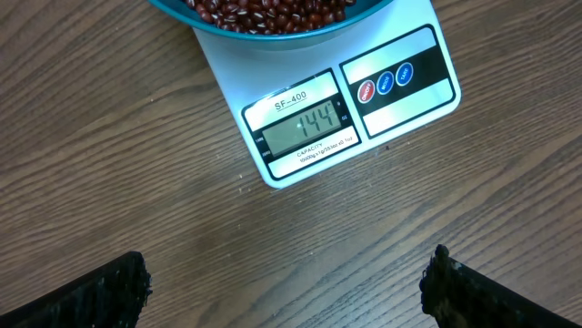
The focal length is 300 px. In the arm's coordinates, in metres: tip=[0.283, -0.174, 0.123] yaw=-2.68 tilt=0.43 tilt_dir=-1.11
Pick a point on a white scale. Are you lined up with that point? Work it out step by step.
White scale: at (324, 99)
Going straight down, the gripper lands at: (291, 204)
Offset right in the picture ≈ 0.022 m
Offset up in the picture ≈ 0.075 m
Picture right, in the arm's axes = (cos(yaw), sin(yaw)) = (cos(-2.68), sin(-2.68)) = (-0.895, -0.445)
Picture up, in the arm's axes = (-sin(yaw), cos(yaw)) = (0.445, -0.895)
Move = offset right × picture right + offset up × picture up = 0.022 × (-0.895, -0.445) + 0.075 × (0.445, -0.895) = (0.014, -0.077) m
Goal = tip + move = (0.283, -0.174) + (0.014, -0.077) = (0.297, -0.251) m
Distance to move = √(0.014² + (-0.077)²) = 0.078 m
Lined up (within 0.02 m)? 0.078 ≥ 0.02, so no
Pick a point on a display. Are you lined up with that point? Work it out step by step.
Display: at (312, 123)
Going straight down, the gripper lands at: (291, 204)
Offset right in the picture ≈ 0.014 m
Offset up in the picture ≈ 0.059 m
Picture right, in the arm's axes = (cos(yaw), sin(yaw)) = (cos(-2.68), sin(-2.68)) = (-0.895, -0.445)
Picture up, in the arm's axes = (-sin(yaw), cos(yaw)) = (0.445, -0.895)
Move = offset right × picture right + offset up × picture up = 0.014 × (-0.895, -0.445) + 0.059 × (0.445, -0.895) = (0.014, -0.059) m
Goal = tip + move = (0.283, -0.174) + (0.014, -0.059) = (0.297, -0.233) m
Distance to move = √(0.014² + (-0.059)²) = 0.061 m
Lined up (within 0.02 m)? 0.061 ≥ 0.02, so no
